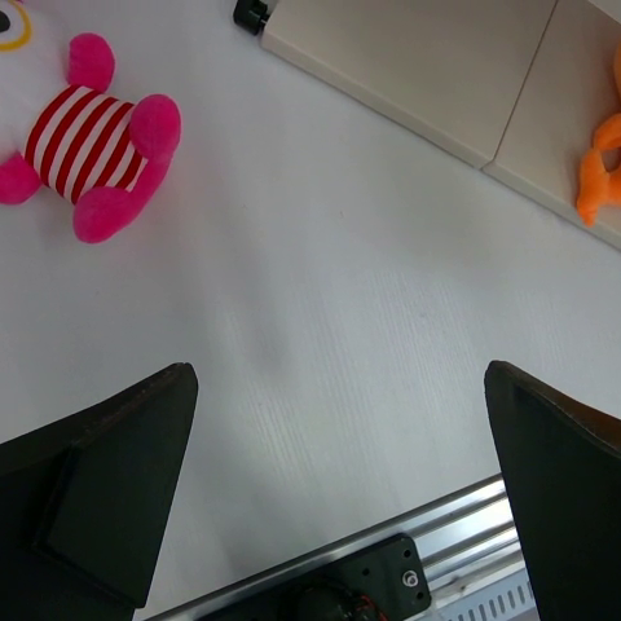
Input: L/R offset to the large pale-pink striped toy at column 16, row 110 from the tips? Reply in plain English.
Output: For the fingers to line up with the large pale-pink striped toy at column 16, row 110, the hand should shift 21.5 cm left.
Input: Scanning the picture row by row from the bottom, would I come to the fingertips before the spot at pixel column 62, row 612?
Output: No.
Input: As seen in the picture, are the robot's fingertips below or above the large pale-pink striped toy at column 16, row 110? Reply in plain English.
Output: In the picture, the robot's fingertips are below the large pale-pink striped toy at column 16, row 110.
